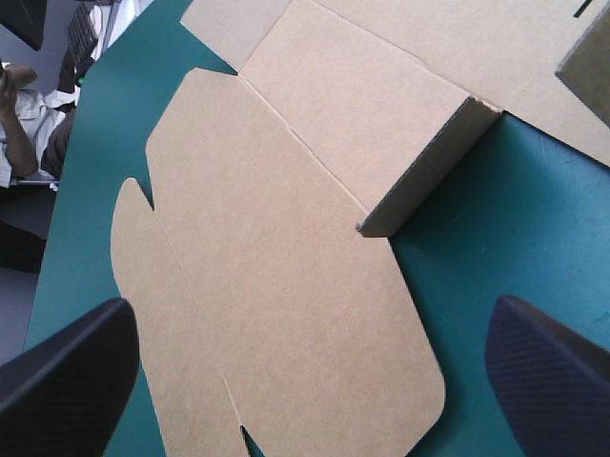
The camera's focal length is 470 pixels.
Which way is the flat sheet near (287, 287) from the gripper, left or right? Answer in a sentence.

To bring the tool in line with the flat sheet near (287, 287), nudge it left.

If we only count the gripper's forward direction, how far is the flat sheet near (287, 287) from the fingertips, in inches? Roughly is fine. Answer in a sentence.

The approach depth from the fingertips to the flat sheet near (287, 287) is about 8 in.

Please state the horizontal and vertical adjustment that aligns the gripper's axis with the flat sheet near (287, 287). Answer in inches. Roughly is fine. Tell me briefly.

You'd move 1 in to the left and 4 in down.

